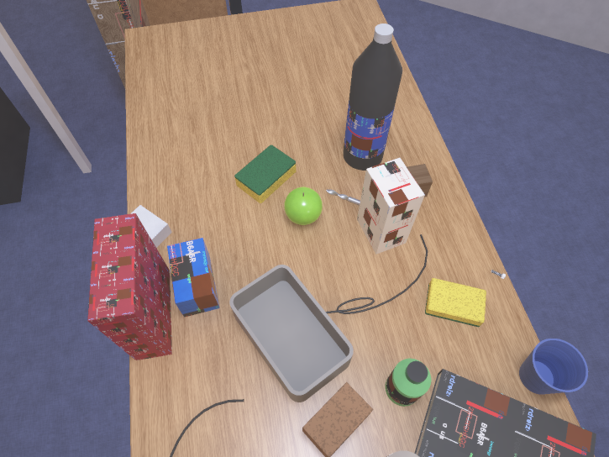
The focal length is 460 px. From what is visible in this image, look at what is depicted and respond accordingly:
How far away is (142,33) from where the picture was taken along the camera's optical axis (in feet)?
4.011

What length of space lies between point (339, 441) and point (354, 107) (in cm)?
57.1

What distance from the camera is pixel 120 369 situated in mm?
1663

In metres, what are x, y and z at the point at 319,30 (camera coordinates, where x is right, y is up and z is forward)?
(0.040, 0.531, 1.226)

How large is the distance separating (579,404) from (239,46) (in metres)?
1.625

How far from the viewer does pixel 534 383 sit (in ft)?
2.340

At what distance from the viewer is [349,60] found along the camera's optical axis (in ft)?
3.824

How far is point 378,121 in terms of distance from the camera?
859mm

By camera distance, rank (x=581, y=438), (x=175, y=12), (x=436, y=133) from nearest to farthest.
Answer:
(x=581, y=438), (x=436, y=133), (x=175, y=12)

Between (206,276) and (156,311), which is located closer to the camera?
(156,311)

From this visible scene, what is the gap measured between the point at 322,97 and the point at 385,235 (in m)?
0.441

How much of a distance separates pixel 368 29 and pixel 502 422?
992 mm

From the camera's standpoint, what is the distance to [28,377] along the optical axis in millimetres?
1648

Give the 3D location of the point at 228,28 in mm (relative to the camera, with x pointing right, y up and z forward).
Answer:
(-204, 538, 1230)

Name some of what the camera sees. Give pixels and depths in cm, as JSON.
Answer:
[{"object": "box", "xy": [389, 205], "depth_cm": 74.0}, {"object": "sponge", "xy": [265, 173], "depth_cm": 93.6}]

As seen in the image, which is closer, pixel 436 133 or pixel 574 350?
pixel 574 350

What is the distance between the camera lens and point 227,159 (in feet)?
3.284

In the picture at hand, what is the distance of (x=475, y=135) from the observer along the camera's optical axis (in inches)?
88.18
